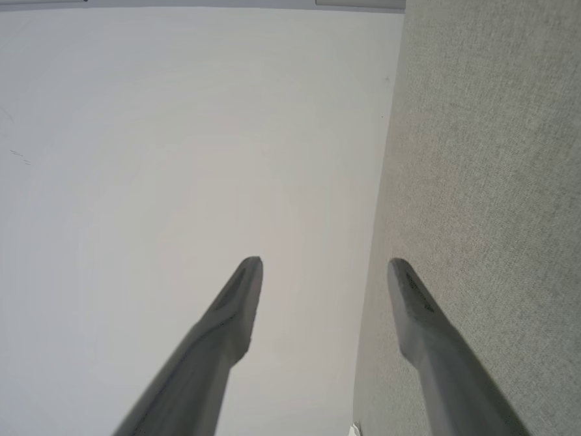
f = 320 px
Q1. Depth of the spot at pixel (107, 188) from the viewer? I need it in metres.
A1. 0.634 metres, roughly.

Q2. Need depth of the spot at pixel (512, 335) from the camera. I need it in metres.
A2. Looks like 0.155 metres.

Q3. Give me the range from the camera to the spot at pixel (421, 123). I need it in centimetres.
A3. The camera is 25.6 centimetres from the spot at pixel (421, 123).

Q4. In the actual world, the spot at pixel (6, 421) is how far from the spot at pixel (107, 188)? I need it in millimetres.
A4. Somewhere around 892 millimetres.

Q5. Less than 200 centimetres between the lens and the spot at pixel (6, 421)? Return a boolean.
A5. True

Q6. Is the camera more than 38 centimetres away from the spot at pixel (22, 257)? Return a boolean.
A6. True

